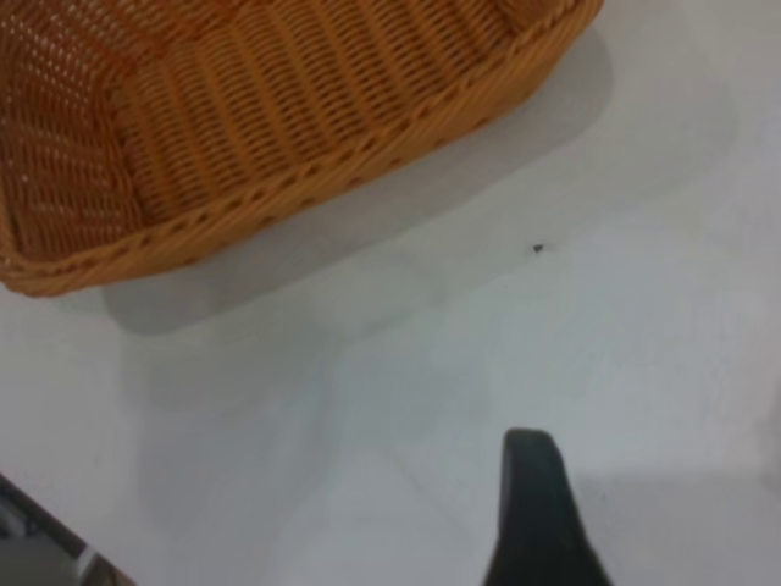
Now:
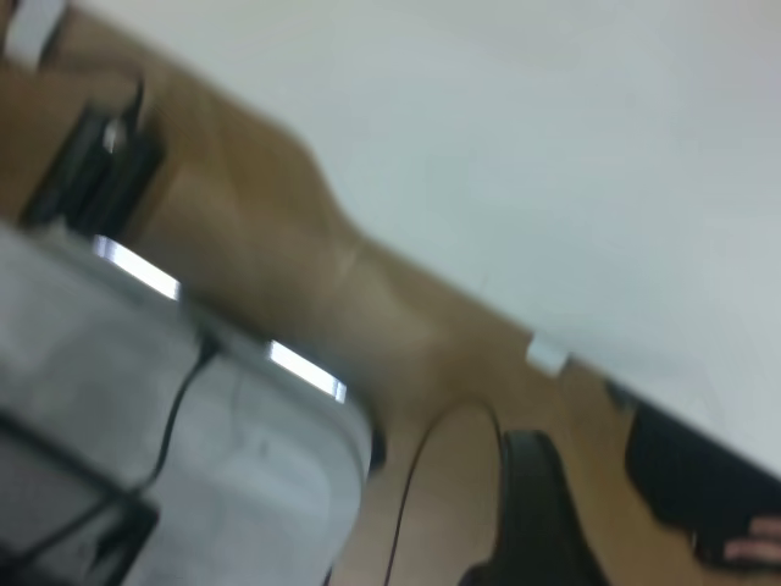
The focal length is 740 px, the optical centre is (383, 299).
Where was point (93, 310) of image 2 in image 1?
out of view
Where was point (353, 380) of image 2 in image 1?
out of view
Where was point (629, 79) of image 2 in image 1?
out of view
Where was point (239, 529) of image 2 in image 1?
out of view
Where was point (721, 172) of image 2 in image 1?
out of view
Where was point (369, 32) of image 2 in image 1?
out of view
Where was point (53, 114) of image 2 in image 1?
out of view
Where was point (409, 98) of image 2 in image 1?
out of view
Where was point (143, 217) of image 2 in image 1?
out of view
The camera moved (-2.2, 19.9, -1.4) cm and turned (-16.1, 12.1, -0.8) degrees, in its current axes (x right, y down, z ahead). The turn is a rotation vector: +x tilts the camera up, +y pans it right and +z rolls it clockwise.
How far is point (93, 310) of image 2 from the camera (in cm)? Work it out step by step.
Same point in image 1: out of view, so can't triangulate
Depth ≈ 38.0 cm
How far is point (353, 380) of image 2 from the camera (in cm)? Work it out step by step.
Same point in image 1: out of view, so can't triangulate
Depth ≈ 38.7 cm
